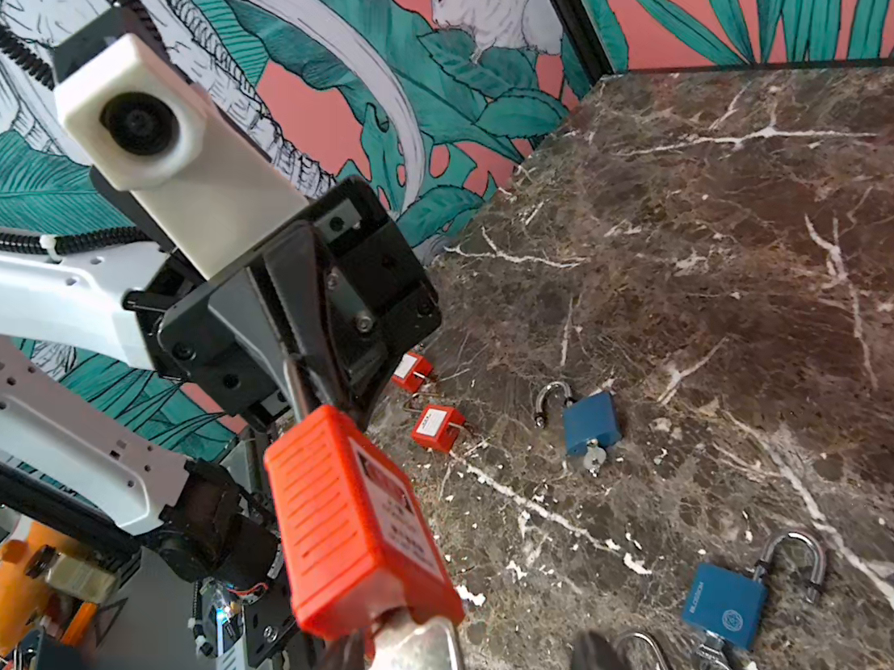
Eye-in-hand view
Viewing the camera frame through a mirror by mistake, on which side of the gripper would the small blue padlock near (x=724, y=605) seem to be, left or right?
=> left
If the two were slid sideways, each keeping its distance from the camera, until they overlapped in the picture, which of the red plastic-bodied padlock near (x=363, y=557) or the small blue padlock near (x=724, y=605) would be partly hidden?
=> the small blue padlock
For the red plastic-bodied padlock near (x=363, y=557) and the small blue padlock near (x=724, y=605) to be equally far from the camera by moving only the small blue padlock near (x=724, y=605), should the small blue padlock near (x=724, y=605) go toward the camera or away from the camera?
=> toward the camera
